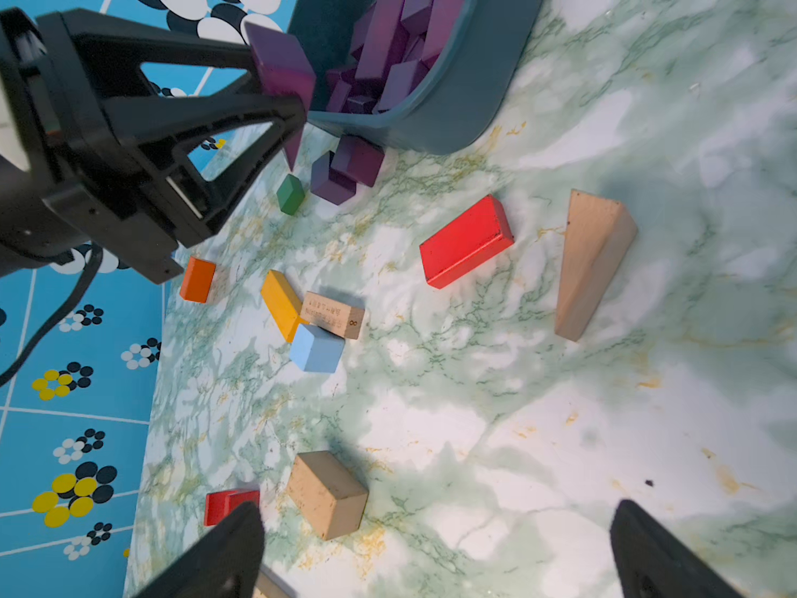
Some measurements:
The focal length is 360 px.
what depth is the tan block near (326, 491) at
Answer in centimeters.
Approximately 24.1 cm.

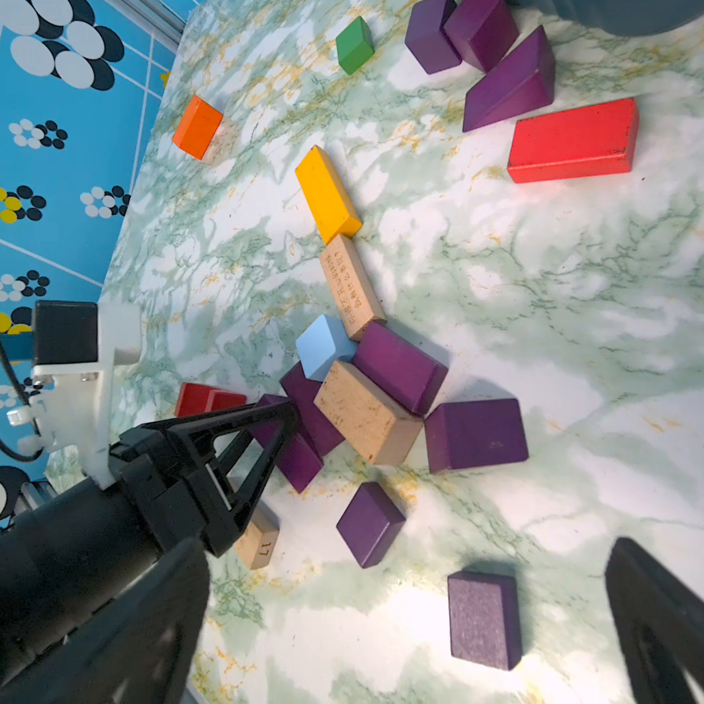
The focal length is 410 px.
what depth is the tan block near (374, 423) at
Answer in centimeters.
Approximately 22.3 cm.

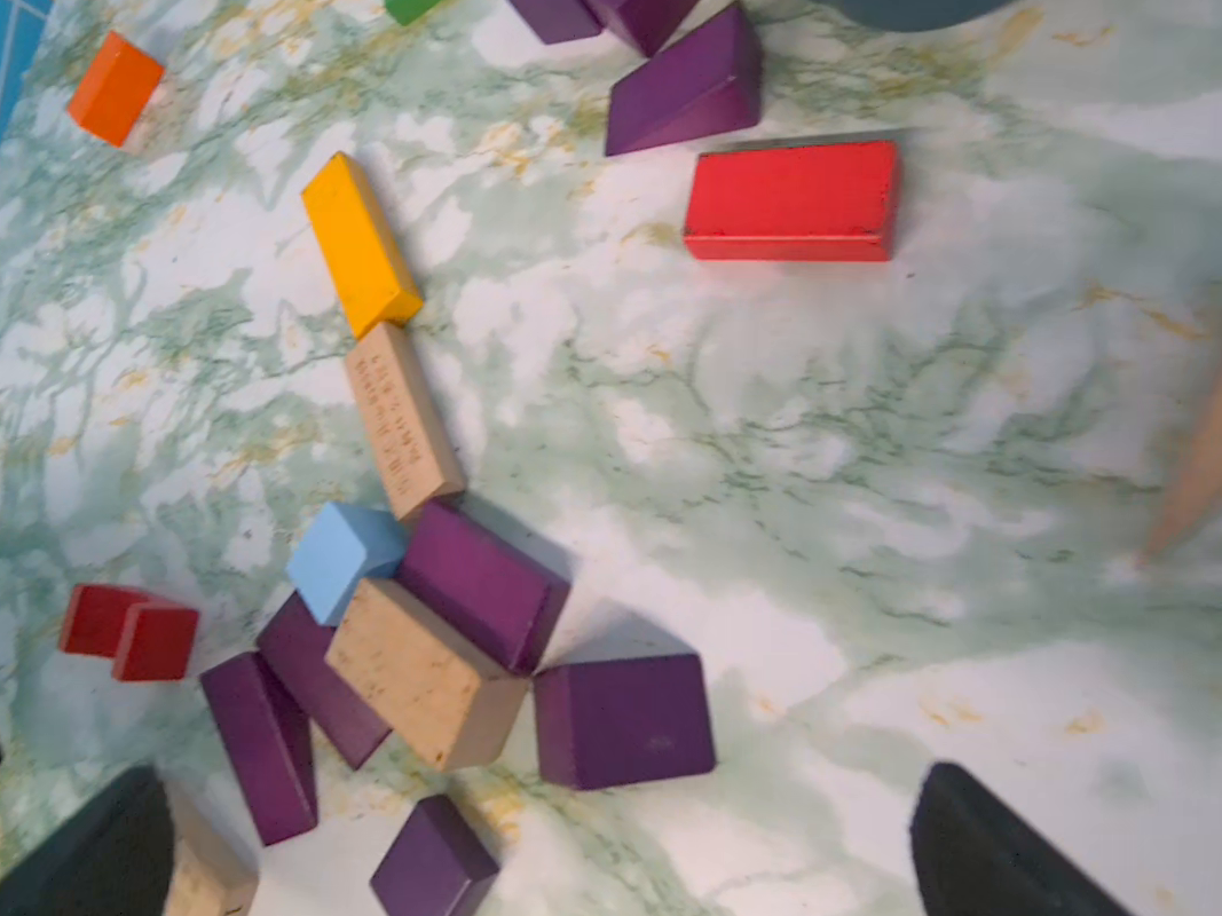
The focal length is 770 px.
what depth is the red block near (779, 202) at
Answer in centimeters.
Approximately 22.9 cm.

